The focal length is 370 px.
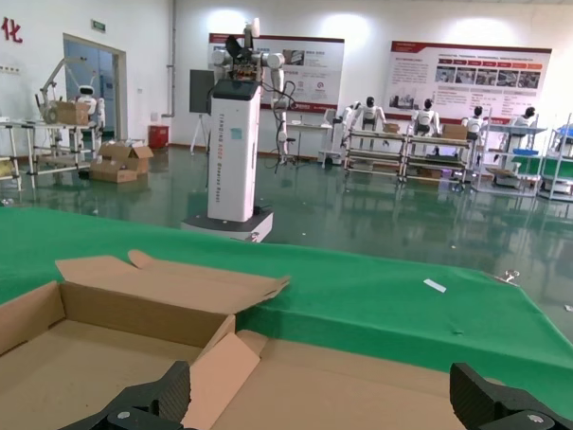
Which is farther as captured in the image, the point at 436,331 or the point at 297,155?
the point at 297,155

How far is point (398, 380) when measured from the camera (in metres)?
0.422

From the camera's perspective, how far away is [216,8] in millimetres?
6537

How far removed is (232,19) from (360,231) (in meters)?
4.950

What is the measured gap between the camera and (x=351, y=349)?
47.8 cm

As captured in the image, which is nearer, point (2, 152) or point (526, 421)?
point (526, 421)

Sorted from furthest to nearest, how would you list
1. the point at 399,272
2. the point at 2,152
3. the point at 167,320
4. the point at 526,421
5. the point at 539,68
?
the point at 539,68 > the point at 2,152 > the point at 399,272 > the point at 167,320 > the point at 526,421

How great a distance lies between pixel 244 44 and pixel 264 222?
1262mm

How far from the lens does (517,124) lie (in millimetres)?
5734

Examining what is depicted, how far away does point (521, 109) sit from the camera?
5.937 meters

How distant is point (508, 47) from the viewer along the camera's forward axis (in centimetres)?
584.4

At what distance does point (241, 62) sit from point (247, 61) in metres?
0.040

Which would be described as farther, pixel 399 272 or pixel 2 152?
pixel 2 152

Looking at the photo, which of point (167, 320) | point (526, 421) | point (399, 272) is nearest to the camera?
point (526, 421)

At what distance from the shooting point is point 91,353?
0.431 m

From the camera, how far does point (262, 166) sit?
613.4 cm

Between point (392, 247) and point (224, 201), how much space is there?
1.503m

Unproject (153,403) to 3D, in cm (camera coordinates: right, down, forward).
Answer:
(-4.3, 6.2, 12.1)

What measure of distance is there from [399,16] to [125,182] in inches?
197.03

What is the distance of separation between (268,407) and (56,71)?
5969mm

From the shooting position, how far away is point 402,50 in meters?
6.144

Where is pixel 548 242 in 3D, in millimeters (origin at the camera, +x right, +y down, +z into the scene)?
(2564, 273, 3553)

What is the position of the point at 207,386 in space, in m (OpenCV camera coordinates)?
(-0.071, 0.155, 0.334)
